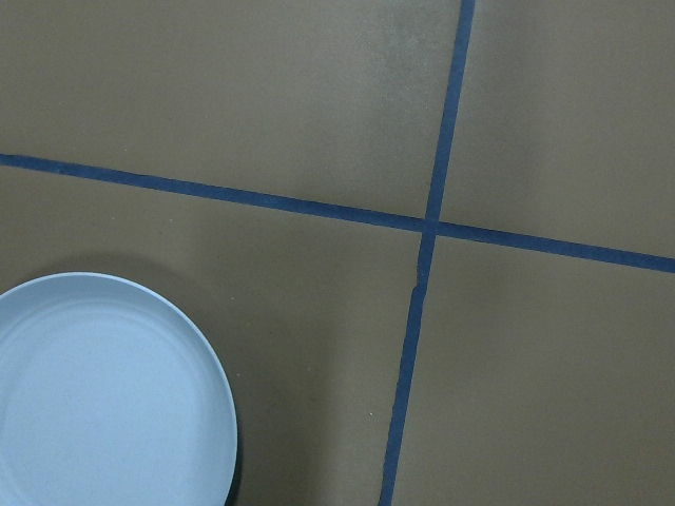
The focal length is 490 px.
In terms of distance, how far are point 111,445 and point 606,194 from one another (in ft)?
1.34

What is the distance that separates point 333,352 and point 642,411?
0.22m

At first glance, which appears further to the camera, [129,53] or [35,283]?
[129,53]

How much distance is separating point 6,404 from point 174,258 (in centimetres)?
16.7

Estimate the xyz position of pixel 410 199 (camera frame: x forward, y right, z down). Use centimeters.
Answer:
(36.0, 5.3, -3.8)

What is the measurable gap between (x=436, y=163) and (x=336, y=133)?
77 millimetres

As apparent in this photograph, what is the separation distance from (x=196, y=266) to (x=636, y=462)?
34.8cm

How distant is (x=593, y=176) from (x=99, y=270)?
375mm

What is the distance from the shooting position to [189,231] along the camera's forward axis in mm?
371

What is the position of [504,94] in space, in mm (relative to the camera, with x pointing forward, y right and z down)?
(358, 122, -115)

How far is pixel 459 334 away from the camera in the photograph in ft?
1.16

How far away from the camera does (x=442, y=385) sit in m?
0.35

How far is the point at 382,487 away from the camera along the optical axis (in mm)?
354

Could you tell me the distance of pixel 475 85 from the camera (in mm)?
359

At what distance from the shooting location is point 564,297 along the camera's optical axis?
0.35 m

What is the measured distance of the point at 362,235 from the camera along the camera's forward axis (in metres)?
0.36

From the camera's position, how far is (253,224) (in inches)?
14.46

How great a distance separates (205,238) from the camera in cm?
37.0

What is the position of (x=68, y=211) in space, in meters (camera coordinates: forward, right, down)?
(0.378, -0.210, -0.031)

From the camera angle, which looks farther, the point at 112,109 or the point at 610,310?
the point at 112,109

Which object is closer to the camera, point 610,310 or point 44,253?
point 610,310
